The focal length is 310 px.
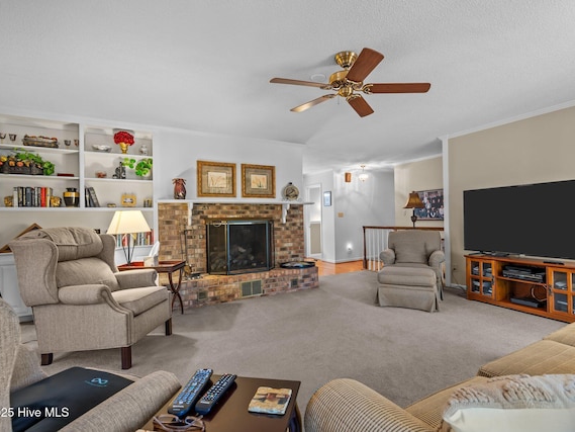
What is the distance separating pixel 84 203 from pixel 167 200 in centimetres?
93

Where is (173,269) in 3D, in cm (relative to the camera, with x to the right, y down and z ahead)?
(-123, 58, 343)

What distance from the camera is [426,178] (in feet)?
20.8

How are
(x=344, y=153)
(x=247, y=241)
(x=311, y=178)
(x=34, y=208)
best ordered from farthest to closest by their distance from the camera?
1. (x=311, y=178)
2. (x=344, y=153)
3. (x=247, y=241)
4. (x=34, y=208)

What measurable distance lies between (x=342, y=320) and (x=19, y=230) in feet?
12.7

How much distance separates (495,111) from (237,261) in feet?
12.5

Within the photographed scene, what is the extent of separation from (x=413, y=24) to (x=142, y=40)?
1803mm

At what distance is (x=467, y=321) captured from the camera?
3.17 meters

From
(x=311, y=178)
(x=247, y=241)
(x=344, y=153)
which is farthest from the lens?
(x=311, y=178)

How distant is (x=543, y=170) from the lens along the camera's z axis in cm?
357

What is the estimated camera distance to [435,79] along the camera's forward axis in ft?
9.01

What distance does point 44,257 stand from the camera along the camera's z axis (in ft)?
7.65

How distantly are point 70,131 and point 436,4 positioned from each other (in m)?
4.24

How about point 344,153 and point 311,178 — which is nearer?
point 344,153

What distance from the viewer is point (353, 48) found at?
2240mm

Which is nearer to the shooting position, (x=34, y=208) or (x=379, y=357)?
(x=379, y=357)

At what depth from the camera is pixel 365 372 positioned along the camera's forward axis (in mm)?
2158

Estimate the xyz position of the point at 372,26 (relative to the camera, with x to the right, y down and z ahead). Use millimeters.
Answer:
(548, -1215, 1987)

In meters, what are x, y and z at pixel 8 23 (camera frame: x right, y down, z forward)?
(-1.71, -1.18, 2.00)

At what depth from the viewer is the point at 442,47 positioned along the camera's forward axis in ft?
7.27

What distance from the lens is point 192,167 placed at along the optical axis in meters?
4.46

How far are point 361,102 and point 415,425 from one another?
230 centimetres
